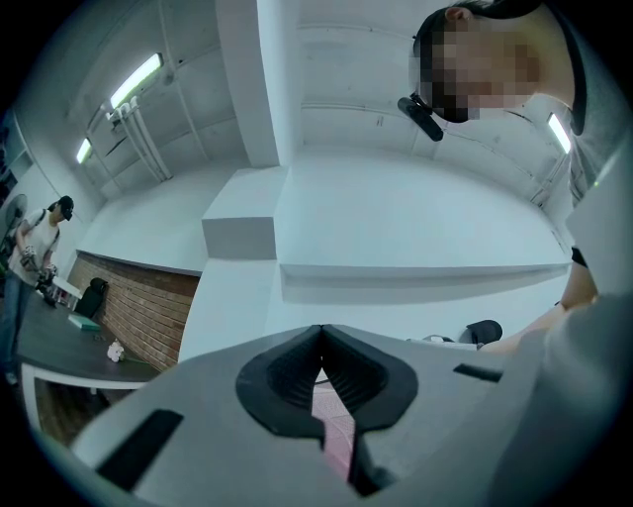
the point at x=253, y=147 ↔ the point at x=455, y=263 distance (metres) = 1.427
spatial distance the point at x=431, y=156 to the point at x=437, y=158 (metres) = 0.112
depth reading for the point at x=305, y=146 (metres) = 1.553
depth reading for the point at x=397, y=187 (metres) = 1.071
